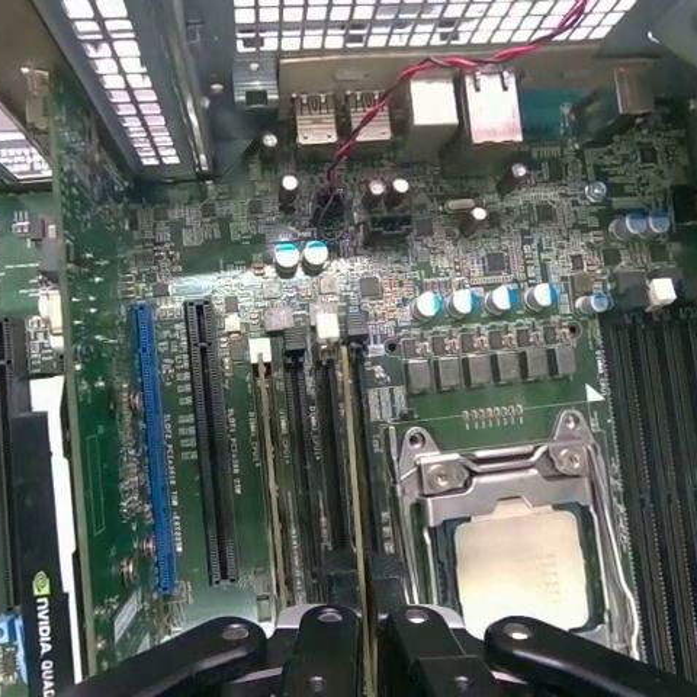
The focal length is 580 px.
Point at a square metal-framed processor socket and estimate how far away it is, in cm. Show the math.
Location: (516, 537)
Endpoints: (407, 554), (616, 531)
Span in pixels = sqrt((616 - 407)^2 + (554 - 531)^2) = 210 px
Real span: about 7.3 cm
Depth = focal length * real span / span in pixels = 580 * 7.3 / 210 = 20.2 cm
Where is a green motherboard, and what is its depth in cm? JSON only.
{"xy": [472, 247], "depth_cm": 20.2}
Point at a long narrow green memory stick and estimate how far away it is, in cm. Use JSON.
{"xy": [350, 494], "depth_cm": 18.6}
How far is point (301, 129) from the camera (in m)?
0.184
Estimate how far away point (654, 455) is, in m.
0.201
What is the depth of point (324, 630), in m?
0.102
